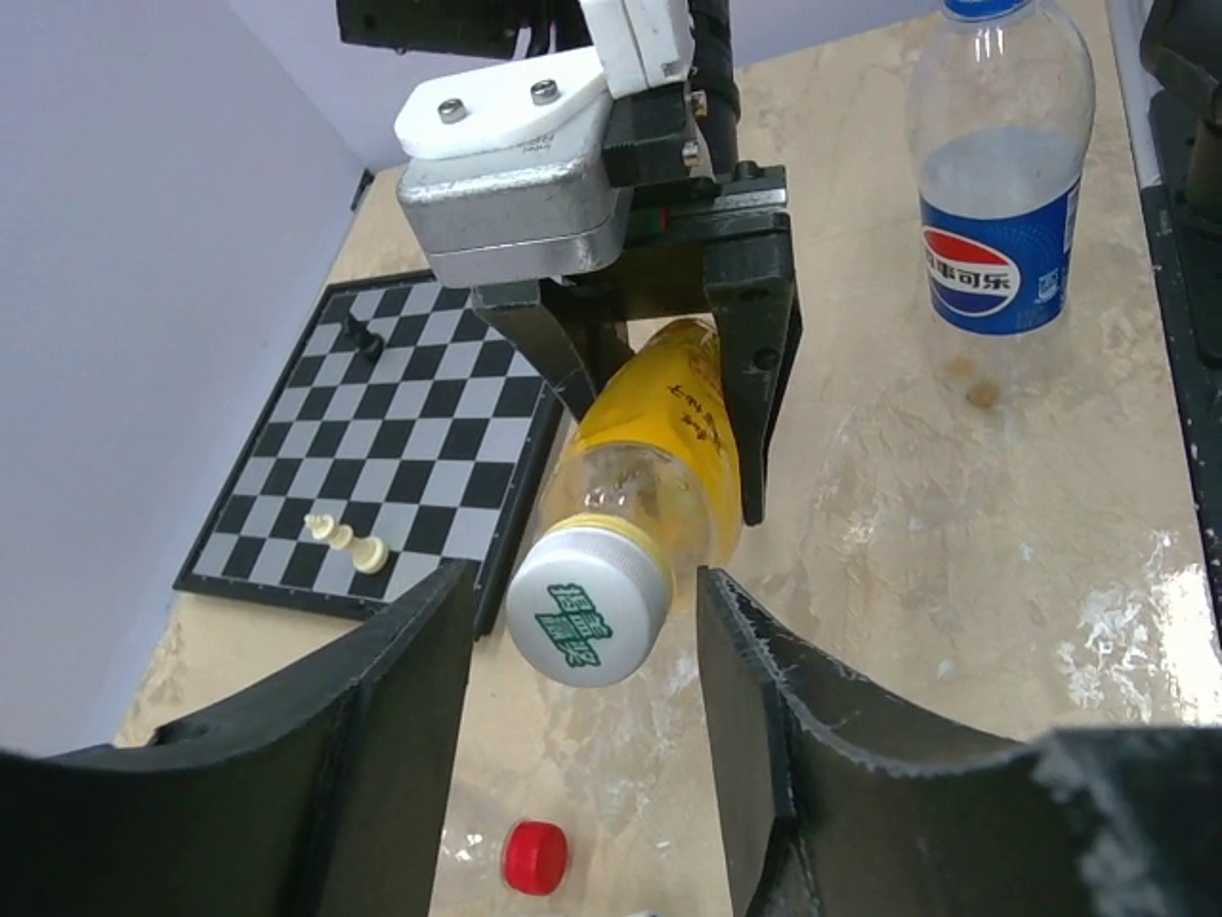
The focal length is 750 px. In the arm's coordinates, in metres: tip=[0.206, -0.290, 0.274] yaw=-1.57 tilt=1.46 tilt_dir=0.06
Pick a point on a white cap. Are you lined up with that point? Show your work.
White cap: at (587, 600)
Where the gripper would land if lowered straight down: (582, 587)
Gap right in the picture ≈ 0.002 m
Gap up in the picture ≈ -0.003 m
Picture right, in the arm's axes = (cos(yaw), sin(yaw)) = (cos(-1.57), sin(-1.57)) = (0.001, -1.000)
Picture up, in the arm's axes = (-sin(yaw), cos(yaw)) = (1.000, 0.001)
Move = gap right × picture right + gap up × picture up = 0.002 × (0.001, -1.000) + (-0.003) × (1.000, 0.001) = (-0.003, -0.002) m
New position = tip + move = (0.206, -0.290) + (-0.003, -0.002) = (0.203, -0.292) m
Distance to move = √((-0.003)² + (-0.002)²) = 0.004 m
Lined up (within 0.02 m)? 0.004 < 0.02, so yes
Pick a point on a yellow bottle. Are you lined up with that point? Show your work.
Yellow bottle: at (638, 505)
Where the gripper would land if lowered straight down: (582, 587)
Gap right in the picture ≈ 0.009 m
Gap up in the picture ≈ 0.022 m
Picture right, in the arm's axes = (cos(yaw), sin(yaw)) = (cos(-1.57), sin(-1.57)) = (0.001, -1.000)
Picture up, in the arm's axes = (-sin(yaw), cos(yaw)) = (1.000, 0.001)
Move = gap right × picture right + gap up × picture up = 0.009 × (0.001, -1.000) + 0.022 × (1.000, 0.001) = (0.022, -0.009) m
New position = tip + move = (0.206, -0.290) + (0.022, -0.009) = (0.228, -0.299) m
Distance to move = √(0.022² + (-0.009)²) = 0.024 m
Lined up (within 0.02 m)? 0.024 ≥ 0.02, so no
